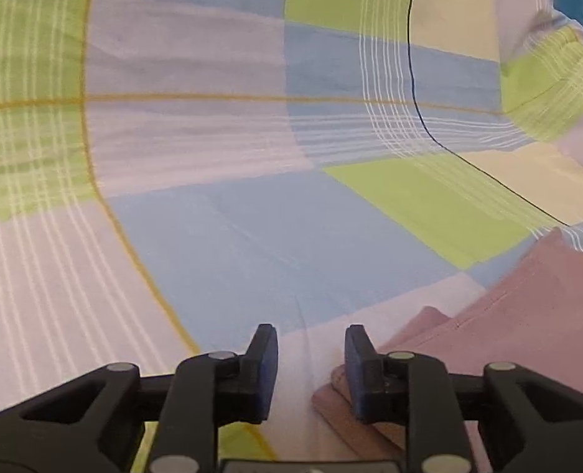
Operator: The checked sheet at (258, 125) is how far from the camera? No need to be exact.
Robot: 37 centimetres
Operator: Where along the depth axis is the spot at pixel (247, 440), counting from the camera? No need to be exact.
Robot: 16 centimetres
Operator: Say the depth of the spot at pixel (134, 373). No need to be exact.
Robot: 9 centimetres
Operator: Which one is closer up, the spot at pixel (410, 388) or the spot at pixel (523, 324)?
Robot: the spot at pixel (410, 388)
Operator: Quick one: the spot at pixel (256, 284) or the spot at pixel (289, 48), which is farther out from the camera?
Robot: the spot at pixel (289, 48)
